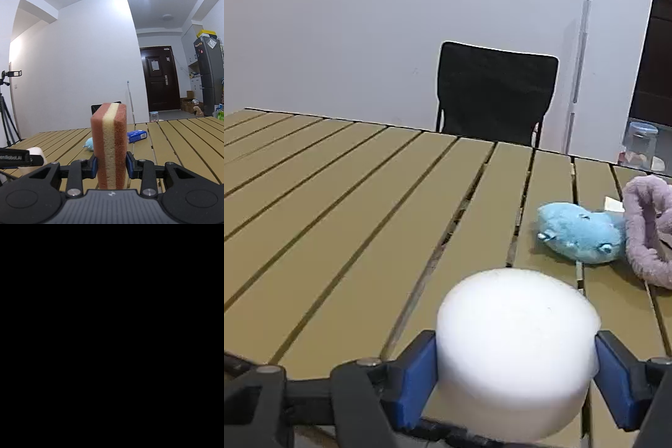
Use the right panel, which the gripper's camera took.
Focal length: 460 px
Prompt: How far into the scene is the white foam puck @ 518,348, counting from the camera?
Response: Roughly 5 inches.

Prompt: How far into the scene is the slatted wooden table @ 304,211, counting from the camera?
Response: Roughly 17 inches.

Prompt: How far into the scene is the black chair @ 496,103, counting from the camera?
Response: Roughly 54 inches.

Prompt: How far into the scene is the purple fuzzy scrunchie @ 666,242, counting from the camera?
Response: Roughly 13 inches.

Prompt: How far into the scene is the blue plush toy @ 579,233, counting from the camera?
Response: Roughly 14 inches.

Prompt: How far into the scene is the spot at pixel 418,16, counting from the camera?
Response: Roughly 70 inches.

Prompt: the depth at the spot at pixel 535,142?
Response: Roughly 56 inches.

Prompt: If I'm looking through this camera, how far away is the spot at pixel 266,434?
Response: Roughly 3 inches.

